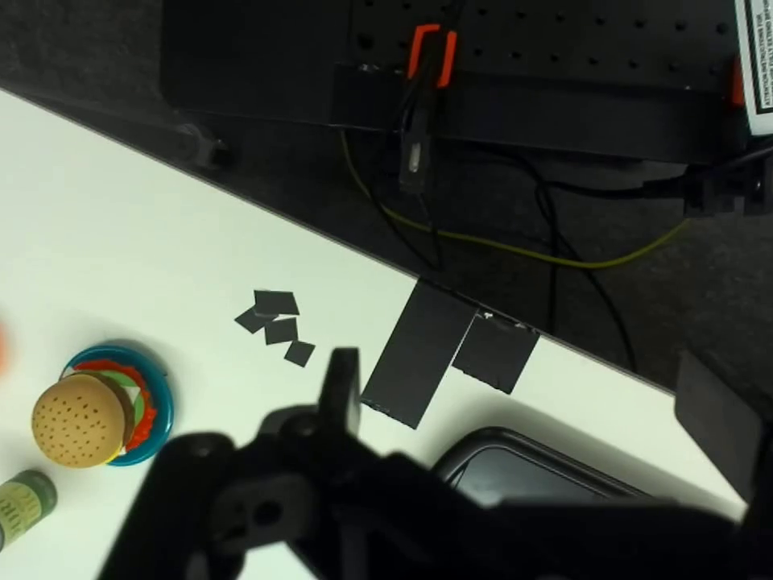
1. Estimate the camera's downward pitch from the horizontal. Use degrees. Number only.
80
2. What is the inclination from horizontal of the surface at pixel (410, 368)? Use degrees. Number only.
0
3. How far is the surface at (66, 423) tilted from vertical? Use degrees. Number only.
82
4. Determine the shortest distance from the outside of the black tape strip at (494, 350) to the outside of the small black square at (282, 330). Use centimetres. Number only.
12.3
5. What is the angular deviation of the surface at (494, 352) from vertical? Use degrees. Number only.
89
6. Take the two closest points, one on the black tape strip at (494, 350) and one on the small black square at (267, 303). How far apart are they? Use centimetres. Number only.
12.5
